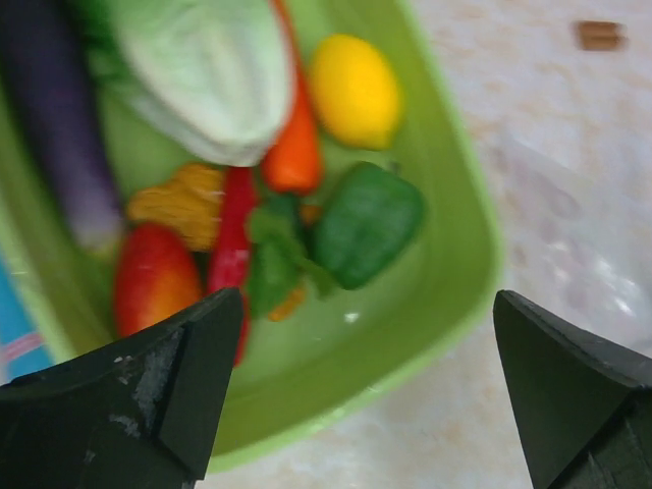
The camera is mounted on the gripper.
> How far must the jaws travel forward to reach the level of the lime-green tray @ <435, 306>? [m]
0.100
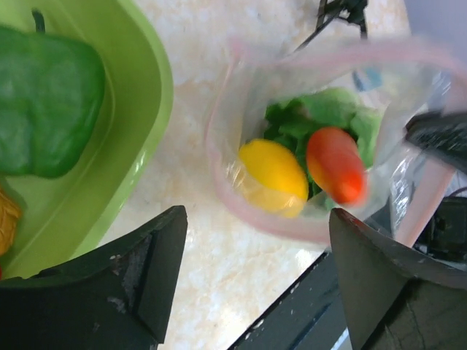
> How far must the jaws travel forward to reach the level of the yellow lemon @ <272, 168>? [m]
0.094
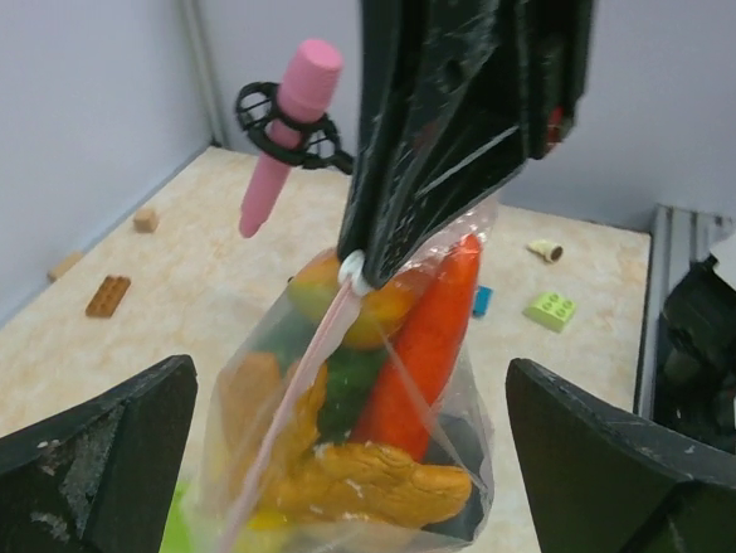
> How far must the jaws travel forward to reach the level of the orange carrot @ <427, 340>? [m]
0.063
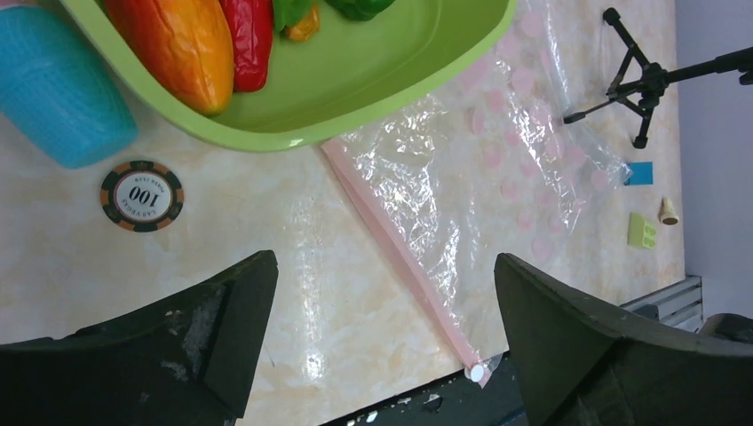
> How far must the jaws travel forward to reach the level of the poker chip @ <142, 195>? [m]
0.061
